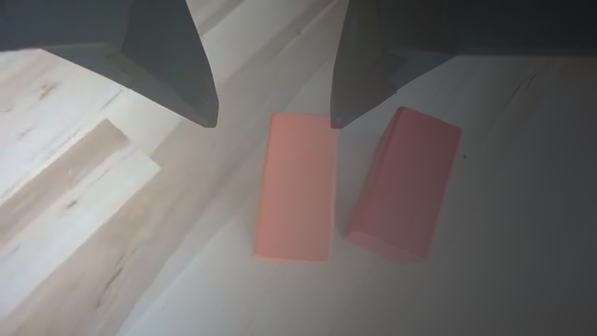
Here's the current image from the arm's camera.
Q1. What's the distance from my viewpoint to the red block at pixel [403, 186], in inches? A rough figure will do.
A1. The z-distance from the camera to the red block at pixel [403, 186] is 5 inches.

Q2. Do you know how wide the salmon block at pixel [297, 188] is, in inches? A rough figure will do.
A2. The width across the salmon block at pixel [297, 188] works out to 1 inch.

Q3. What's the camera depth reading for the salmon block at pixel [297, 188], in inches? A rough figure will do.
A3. The depth of the salmon block at pixel [297, 188] is 5 inches.

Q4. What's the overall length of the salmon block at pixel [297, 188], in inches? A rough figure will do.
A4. The overall length of the salmon block at pixel [297, 188] works out to 2 inches.

